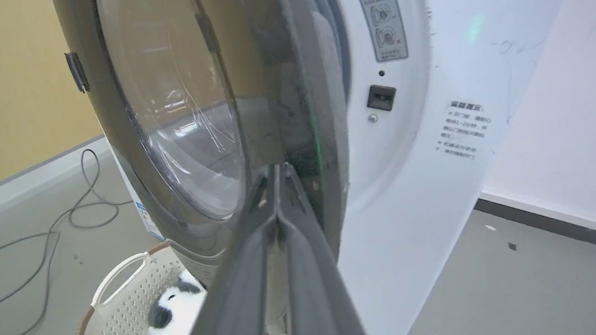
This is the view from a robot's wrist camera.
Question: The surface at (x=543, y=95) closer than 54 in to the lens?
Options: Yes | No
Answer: Yes

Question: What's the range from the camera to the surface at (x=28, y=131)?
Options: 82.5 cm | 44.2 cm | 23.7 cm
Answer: 82.5 cm

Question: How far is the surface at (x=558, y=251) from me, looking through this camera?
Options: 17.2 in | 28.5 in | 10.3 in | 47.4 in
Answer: 28.5 in

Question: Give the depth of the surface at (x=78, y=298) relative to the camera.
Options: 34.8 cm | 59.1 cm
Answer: 59.1 cm

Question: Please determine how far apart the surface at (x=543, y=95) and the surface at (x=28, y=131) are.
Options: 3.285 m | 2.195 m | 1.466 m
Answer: 1.466 m

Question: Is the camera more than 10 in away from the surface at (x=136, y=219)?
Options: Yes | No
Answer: Yes

